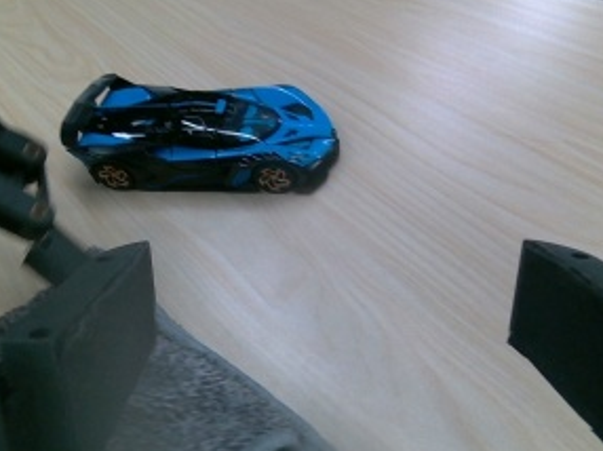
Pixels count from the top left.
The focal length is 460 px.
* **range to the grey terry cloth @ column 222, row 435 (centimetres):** 16
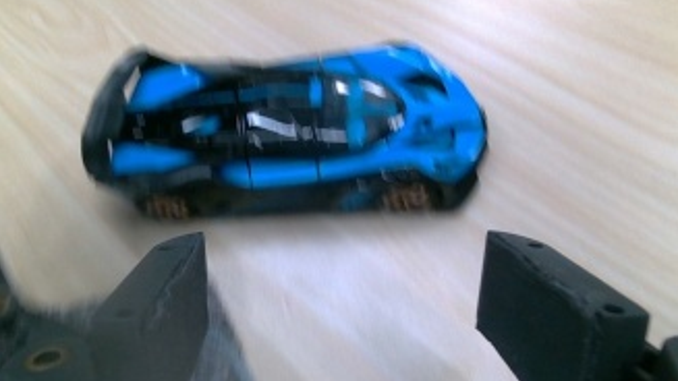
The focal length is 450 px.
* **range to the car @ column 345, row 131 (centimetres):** 16
